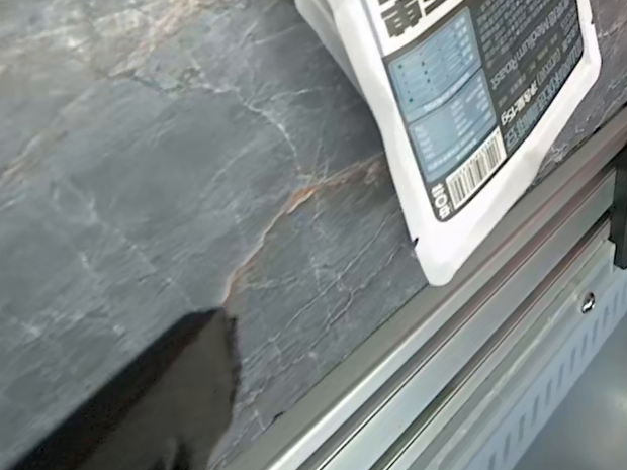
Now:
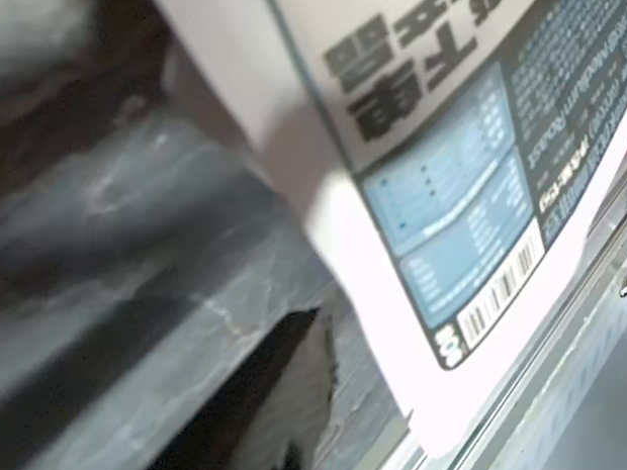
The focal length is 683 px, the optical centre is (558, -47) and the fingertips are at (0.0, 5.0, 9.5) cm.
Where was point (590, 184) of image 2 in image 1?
[539, 121]
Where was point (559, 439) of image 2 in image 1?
[535, 441]
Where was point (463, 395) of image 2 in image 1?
[456, 246]
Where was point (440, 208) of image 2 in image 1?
[433, 93]
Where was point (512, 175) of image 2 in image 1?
[480, 89]
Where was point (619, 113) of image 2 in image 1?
[562, 76]
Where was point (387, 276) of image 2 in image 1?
[402, 132]
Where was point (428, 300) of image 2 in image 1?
[426, 159]
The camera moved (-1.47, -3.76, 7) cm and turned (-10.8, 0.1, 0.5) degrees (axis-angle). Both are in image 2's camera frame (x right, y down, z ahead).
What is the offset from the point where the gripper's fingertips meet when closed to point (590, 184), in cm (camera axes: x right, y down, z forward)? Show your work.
In image 1: (539, 121)
Lens distortion: small
With the camera's turn undone = (539, 121) rotated by (10.8, -0.1, -0.5) degrees = (539, -11)
Parallax in y = -11 − 184 = -195 px
Pixels from centre = -11 − (-47) = 36 px
Depth = (focal length × move down − pixels from centre × move ahead) / parallax = (683 × (-3.76) − 36 × 7) / (-195) = (-2568.08 − 252) / (-195) = -2820.08 / (-195) = 14.5 cm
Right of the camera ≈ 0.7 cm
Down from the camera ≈ 4.6 cm
From the fingertips = (right, down, depth) − fingertips = (0.7, 4.6, 14.5) − (0.0, 5.0, 9.5) = (0.7, -0.4, 5.0) cm
Between the fingers? no
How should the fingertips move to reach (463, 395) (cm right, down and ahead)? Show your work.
In image 1: (456, 246)
Lens distortion: small
With the camera's turn undone = (456, 246) rotated by (10.8, -0.1, -0.5) degrees = (463, 104)
Parallax in y = 104 − 395 = -291 px
Pixels from centre = 104 − (-47) = 151 px
Depth = (focal length × move down − pixels from centre × move ahead) / parallax = (683 × (-3.76) − 151 × 7) / (-291) = (-2568.08 − 1057) / (-291) = -3625.08 / (-291) = 12.5 cm
Right of the camera ≈ -1.7 cm
Down from the camera ≈ 7.6 cm
From the fingertips = (right, down, depth) − fingertips = (-1.7, 7.6, 12.5) − (0.0, 5.0, 9.5) = (-1.7, 2.6, 3.0) cm
Between the fingers? no
